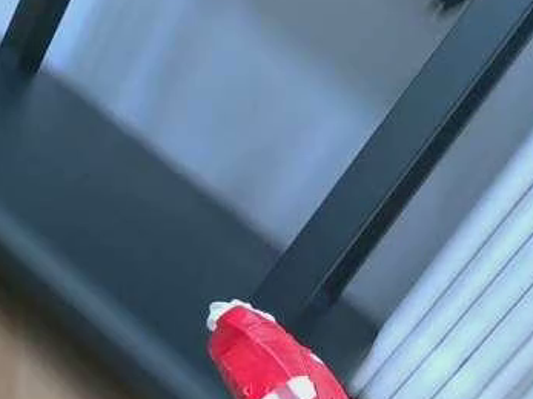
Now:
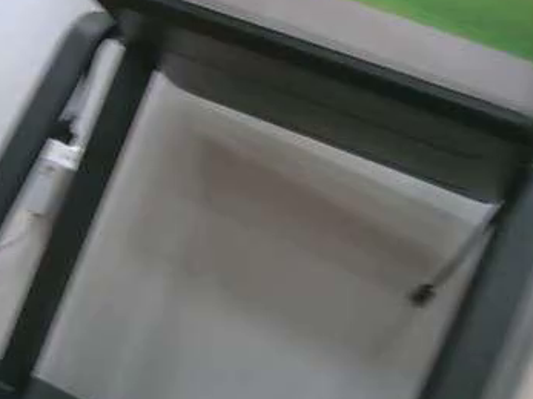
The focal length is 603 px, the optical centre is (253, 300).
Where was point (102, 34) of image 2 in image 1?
out of view
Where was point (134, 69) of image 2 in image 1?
out of view
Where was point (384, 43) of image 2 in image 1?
out of view
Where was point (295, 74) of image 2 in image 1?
out of view
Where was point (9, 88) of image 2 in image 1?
out of view
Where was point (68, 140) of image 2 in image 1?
out of view
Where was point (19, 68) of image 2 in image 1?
out of view
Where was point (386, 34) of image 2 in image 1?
out of view
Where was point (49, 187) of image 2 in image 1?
out of view
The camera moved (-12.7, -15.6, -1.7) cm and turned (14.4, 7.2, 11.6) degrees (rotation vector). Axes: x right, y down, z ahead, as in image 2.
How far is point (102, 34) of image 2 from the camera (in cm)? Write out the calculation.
Same point in image 1: out of view, so can't triangulate
Depth ≈ 67.7 cm
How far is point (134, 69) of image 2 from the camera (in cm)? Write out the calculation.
Same point in image 1: out of view, so can't triangulate
Depth ≈ 78.1 cm
